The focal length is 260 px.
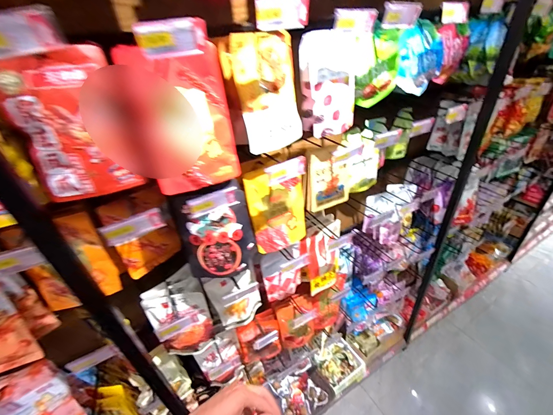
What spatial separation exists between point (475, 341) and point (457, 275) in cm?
46.6

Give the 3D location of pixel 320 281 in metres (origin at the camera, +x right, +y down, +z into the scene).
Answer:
(0.169, 0.283, 0.996)

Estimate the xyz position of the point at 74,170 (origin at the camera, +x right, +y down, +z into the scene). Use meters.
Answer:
(-0.360, -0.066, 0.464)

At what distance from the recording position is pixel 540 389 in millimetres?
1506

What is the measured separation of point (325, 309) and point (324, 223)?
1.475 ft

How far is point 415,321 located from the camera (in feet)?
5.444

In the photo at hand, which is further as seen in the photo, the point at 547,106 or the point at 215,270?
the point at 547,106

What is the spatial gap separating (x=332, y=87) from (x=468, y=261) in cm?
215.3

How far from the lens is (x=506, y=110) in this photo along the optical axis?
1.196 metres

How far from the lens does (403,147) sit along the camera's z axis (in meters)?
1.081

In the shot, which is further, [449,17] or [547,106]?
[547,106]

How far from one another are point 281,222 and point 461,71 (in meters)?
0.832

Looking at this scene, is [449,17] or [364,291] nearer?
[449,17]

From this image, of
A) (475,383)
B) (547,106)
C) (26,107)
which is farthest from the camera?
(475,383)

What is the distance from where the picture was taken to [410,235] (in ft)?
4.499

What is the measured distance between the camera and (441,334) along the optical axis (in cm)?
201.3

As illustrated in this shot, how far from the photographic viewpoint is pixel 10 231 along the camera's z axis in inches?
20.19

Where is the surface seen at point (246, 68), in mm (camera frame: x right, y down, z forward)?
(-61, -284, 530)

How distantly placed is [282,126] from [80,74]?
375mm

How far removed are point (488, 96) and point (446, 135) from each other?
324 mm

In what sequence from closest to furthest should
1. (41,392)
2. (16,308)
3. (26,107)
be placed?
(26,107) < (16,308) < (41,392)

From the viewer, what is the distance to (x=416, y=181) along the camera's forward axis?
4.219 ft

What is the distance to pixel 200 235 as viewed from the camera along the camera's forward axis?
618mm
